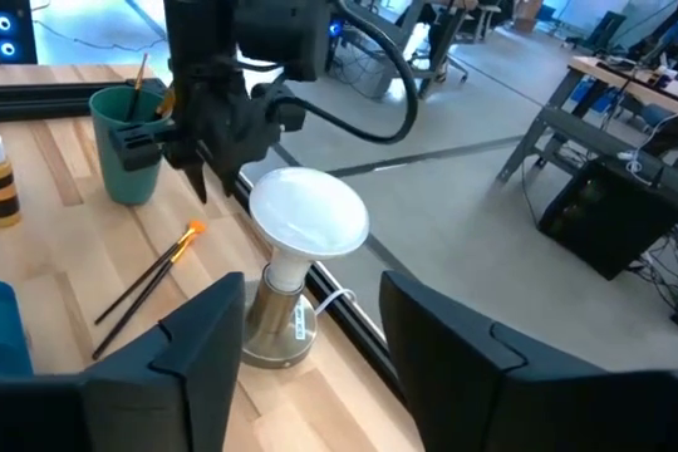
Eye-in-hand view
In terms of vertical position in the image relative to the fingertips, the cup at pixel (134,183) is further up.
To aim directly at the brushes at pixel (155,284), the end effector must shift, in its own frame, down.
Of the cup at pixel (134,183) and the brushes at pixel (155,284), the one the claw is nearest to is the brushes.
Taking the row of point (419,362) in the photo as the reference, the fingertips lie above it.
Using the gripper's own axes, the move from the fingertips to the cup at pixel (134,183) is 18.7 cm to the left, 7.2 cm down and 37.7 cm forward.
